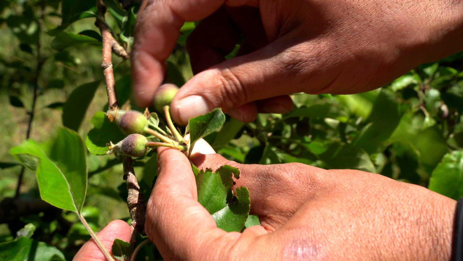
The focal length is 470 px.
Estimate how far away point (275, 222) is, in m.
0.23
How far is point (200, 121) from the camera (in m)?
0.25
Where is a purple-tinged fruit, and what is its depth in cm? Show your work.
Pixel: (130, 146)
Opposite edges: (106, 153), (147, 141)
Size in pixels = √((147 - 106)² + (153 - 141)²) = 43 px
Actual size ≈ 2.2 cm
Distance from the camera = focal length × actual size / size in pixels = 470 × 2.2 / 43 = 24.0 cm
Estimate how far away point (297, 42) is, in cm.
28.8
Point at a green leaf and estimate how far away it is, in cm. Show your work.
Pixel: (57, 169)
Opposite edges: (31, 140), (81, 208)
Size in pixels = √((81 - 31)² + (208 - 140)²) = 84 px
Actual size ≈ 4.2 cm
Distance from the camera = focal length × actual size / size in pixels = 470 × 4.2 / 84 = 23.5 cm
